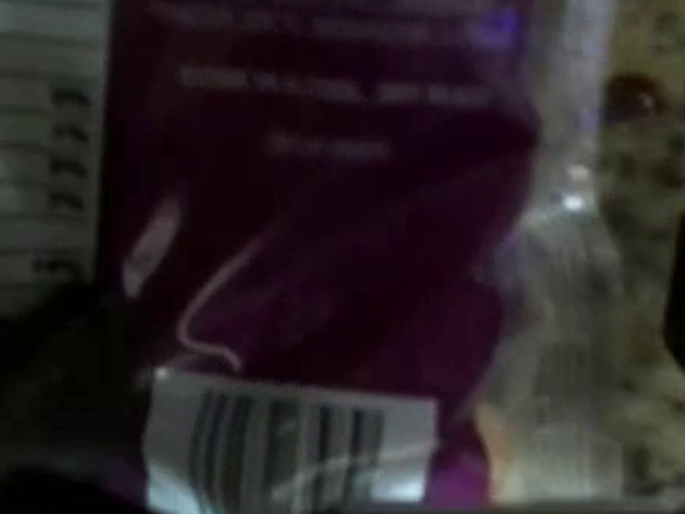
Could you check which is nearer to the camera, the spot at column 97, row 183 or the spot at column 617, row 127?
the spot at column 97, row 183
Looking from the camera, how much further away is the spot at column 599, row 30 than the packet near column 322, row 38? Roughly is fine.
41 mm
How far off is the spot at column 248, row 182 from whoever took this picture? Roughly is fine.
131 mm
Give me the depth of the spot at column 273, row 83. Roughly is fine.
127 mm
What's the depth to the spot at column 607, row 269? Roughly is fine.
175 mm
